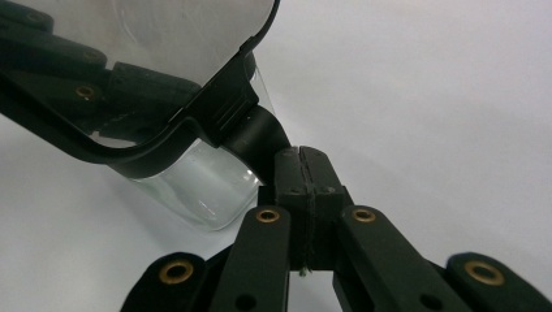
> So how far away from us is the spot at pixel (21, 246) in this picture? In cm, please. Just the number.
18.5
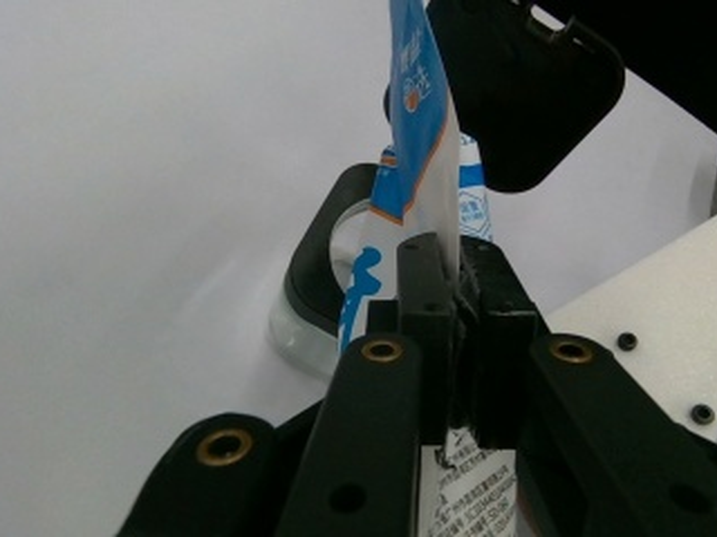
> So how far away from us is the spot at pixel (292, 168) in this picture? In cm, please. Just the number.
29.1
